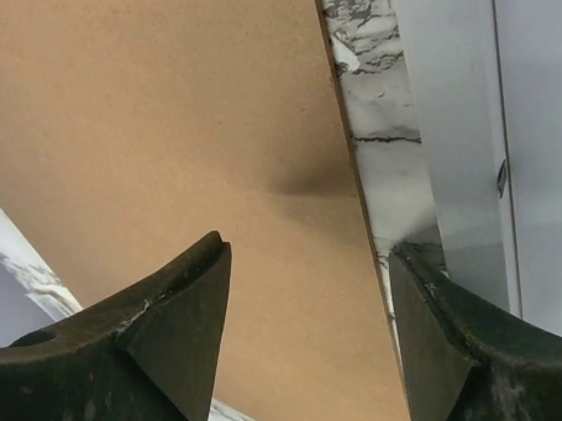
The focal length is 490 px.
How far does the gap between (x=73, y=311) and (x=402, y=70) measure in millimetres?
444

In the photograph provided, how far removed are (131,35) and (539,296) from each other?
0.14 metres

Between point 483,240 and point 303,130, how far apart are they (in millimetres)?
58

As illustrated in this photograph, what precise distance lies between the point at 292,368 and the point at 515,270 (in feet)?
0.55

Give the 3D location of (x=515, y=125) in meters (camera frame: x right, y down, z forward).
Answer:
(0.049, -0.018, 0.097)

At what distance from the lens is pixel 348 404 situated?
25.2cm

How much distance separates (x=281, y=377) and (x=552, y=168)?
0.22 m

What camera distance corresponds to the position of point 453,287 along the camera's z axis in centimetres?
10.3

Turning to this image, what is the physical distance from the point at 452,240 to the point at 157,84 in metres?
0.11

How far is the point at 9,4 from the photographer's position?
0.588 feet

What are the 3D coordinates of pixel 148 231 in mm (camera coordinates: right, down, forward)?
(-64, 10, 245)

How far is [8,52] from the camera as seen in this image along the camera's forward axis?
0.20 m

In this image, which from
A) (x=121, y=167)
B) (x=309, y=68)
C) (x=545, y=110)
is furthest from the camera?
(x=121, y=167)

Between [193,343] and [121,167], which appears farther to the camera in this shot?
[121,167]

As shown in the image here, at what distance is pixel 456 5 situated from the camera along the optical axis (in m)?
0.07

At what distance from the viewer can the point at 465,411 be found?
7.2cm

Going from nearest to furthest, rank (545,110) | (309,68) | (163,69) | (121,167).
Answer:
1. (545,110)
2. (309,68)
3. (163,69)
4. (121,167)

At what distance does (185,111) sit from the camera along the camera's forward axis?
16.2 cm

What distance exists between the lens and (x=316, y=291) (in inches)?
7.53

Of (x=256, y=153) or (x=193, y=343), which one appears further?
(x=256, y=153)

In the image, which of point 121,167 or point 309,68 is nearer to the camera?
point 309,68

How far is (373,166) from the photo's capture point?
13.0 cm

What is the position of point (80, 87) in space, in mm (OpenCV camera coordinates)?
(-76, -47, 190)
